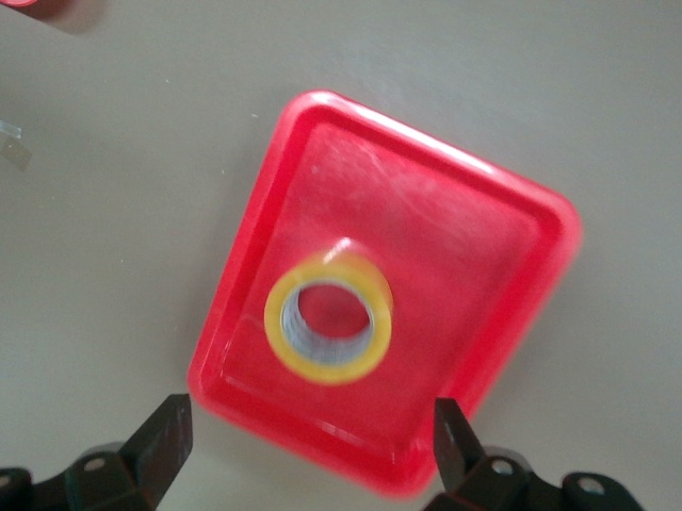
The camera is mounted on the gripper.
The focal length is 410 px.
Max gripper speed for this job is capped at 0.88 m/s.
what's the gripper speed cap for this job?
The gripper speed is capped at 0.88 m/s.
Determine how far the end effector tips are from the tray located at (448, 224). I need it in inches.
about 9.7 in
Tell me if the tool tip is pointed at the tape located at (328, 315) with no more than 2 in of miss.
yes
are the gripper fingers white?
No, they're black.
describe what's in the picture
A roll of yellowish tape sits in a red rectangular tray on a grey surface, with two black gripper fingers at the bottom edge.
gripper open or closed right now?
The gripper is open, with its two jaws well apart.
